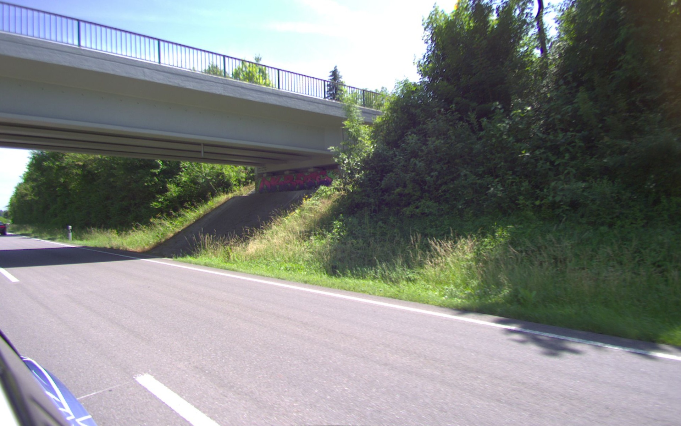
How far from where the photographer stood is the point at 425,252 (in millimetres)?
9979

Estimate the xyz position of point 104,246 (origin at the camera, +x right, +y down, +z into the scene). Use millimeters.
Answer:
(-13541, 1976, 20741)

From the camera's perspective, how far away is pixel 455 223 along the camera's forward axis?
10.8 meters

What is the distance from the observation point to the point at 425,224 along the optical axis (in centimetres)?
1105

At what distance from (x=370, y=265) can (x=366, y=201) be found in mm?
3564

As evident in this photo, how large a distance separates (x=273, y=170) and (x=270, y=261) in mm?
12746

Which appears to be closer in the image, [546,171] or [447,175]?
[546,171]

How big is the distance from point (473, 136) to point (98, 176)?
32.8 metres

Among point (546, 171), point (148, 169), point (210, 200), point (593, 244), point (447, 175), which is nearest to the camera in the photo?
point (593, 244)

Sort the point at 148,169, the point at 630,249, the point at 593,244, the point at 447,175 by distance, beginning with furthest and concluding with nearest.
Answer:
the point at 148,169 → the point at 447,175 → the point at 593,244 → the point at 630,249

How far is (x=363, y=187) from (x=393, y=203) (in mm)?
1465

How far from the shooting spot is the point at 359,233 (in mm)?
11975

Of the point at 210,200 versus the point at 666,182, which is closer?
the point at 666,182

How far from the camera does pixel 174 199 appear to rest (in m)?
26.5

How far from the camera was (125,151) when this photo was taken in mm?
17744

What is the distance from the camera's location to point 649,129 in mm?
9493

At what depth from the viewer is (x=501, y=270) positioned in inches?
290

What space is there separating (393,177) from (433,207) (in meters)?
1.71

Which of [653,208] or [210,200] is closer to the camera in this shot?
[653,208]

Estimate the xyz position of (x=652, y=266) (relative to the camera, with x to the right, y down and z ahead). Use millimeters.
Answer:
(6342, 1070, 7075)

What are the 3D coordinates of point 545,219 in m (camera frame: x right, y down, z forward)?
(5.63, 0.21, 9.46)

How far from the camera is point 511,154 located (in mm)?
10621

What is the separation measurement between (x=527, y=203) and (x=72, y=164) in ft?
128
